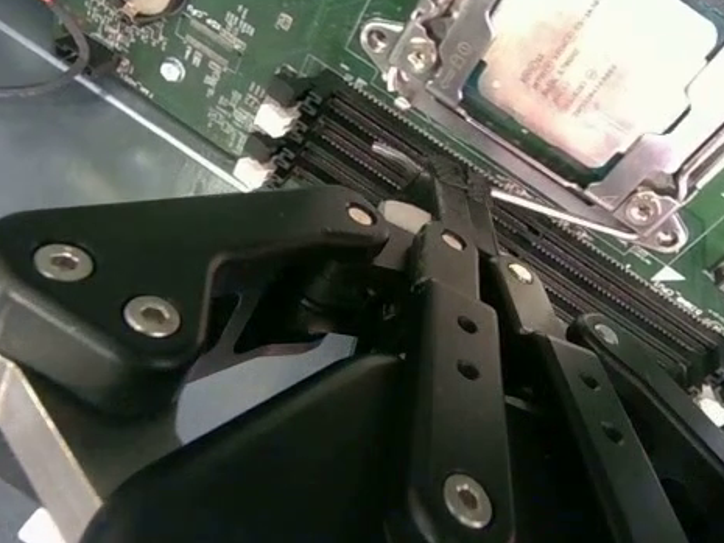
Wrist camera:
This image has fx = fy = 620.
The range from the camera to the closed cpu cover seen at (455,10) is 14.1 centimetres.
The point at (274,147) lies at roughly 17.2 centimetres from the camera.
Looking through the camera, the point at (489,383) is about 8.2 centimetres away.
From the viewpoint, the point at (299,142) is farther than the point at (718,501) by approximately 8.6 centimetres.
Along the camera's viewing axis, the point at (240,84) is 18.5 centimetres out.
